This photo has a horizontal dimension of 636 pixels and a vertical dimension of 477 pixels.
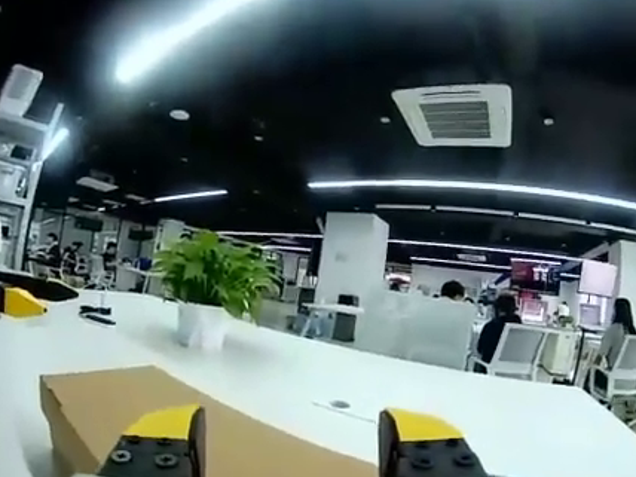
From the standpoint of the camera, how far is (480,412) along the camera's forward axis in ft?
1.763

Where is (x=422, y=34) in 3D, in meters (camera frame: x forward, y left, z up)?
(1.741, -0.756, 1.416)

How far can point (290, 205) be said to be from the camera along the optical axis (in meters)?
5.580

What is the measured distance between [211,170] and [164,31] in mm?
2866

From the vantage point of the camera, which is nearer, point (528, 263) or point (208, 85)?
point (208, 85)

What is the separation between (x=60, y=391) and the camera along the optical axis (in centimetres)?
17.9

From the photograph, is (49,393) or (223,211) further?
(223,211)

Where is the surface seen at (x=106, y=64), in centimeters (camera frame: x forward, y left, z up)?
(206.8, 186.9, 170.0)

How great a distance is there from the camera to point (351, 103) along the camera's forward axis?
2702mm

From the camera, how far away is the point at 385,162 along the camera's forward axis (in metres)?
3.721

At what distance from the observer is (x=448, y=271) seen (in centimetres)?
542.3

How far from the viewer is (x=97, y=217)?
4691 mm

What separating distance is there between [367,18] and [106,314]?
7.290ft

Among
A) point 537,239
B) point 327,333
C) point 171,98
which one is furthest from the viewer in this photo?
point 537,239

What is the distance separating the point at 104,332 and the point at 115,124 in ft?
11.695

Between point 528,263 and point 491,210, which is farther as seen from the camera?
point 491,210

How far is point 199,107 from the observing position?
2.940m

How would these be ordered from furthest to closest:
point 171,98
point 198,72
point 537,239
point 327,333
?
1. point 537,239
2. point 327,333
3. point 171,98
4. point 198,72

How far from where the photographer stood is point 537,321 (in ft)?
8.825

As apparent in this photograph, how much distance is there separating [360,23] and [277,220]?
13.480ft

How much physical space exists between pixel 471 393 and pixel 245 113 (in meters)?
3.130

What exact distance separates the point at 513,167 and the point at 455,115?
1.391 meters

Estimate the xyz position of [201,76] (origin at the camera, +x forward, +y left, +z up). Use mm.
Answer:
(2432, 1004, 1509)
